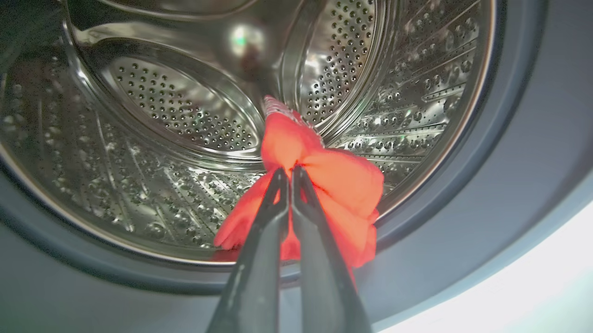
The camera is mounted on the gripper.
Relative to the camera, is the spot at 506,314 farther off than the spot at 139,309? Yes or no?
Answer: Yes
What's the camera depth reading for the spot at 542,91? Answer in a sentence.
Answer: The spot at 542,91 sits about 13.0cm away.
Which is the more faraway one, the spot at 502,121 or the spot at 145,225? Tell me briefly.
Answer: Probably the spot at 145,225.
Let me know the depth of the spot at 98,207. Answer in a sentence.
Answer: It's roughly 17.6cm from the lens.
